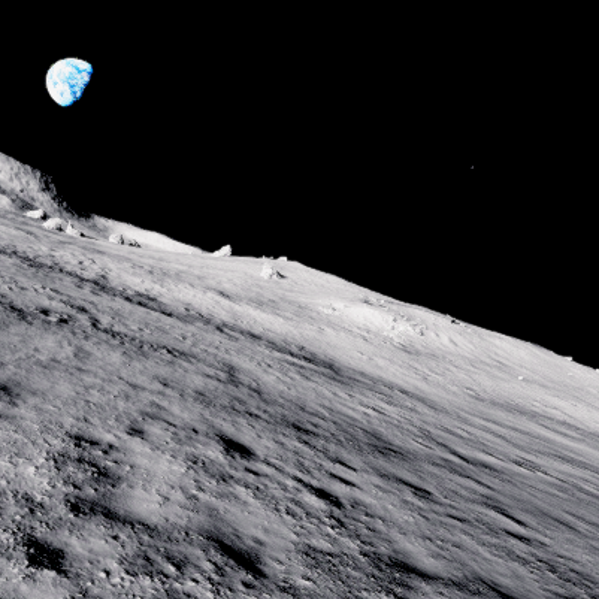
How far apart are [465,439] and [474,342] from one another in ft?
144

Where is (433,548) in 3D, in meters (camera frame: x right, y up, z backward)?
(2.19, -4.07, -7.19)

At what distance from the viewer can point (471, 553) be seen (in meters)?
7.40

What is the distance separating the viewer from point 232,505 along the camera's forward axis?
22.6ft

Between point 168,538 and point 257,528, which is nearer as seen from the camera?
point 168,538

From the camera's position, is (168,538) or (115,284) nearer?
(168,538)

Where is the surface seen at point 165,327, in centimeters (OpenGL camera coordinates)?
(-614, -149, -2327)

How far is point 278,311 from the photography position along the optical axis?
162 feet

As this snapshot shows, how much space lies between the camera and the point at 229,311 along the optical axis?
1636 inches

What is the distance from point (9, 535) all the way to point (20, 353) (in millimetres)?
7888

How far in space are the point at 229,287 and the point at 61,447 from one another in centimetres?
5143

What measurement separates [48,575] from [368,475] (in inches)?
274

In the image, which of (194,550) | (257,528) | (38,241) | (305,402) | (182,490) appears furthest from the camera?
(38,241)

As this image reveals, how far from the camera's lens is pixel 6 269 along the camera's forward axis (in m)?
26.4

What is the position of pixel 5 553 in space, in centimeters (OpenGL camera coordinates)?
(-270, -239, -458)

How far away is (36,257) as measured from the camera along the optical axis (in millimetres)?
38307

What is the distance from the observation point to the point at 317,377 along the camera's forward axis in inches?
893

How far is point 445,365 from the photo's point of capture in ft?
150

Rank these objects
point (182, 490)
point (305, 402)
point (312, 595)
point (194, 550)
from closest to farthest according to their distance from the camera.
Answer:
point (312, 595) → point (194, 550) → point (182, 490) → point (305, 402)

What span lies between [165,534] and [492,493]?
9.09 m

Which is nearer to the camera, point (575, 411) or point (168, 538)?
point (168, 538)

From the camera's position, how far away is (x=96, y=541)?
5.14 m

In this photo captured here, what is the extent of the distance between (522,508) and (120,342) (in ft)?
43.5
